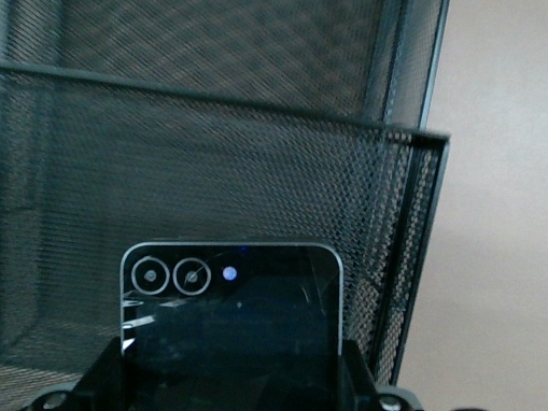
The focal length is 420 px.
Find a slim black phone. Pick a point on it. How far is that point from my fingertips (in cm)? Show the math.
Where the fingertips would meet: pixel (237, 356), depth ≈ 16.4 cm
Slim black phone: pixel (233, 326), depth ≈ 13.9 cm
Ahead = object depth − fingertip depth = 13.9 − 16.4 = -2.5 cm
Right of the fingertips ≈ 0.0 cm
Down from the fingertips ≈ -1.9 cm
Distance = √(ahead² + right² + down²) = √((-2.5)² + 0.0² + (-1.9)²) = 3.1 cm
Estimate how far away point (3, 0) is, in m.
0.240
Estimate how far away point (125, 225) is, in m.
0.325
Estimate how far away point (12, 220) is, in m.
0.283
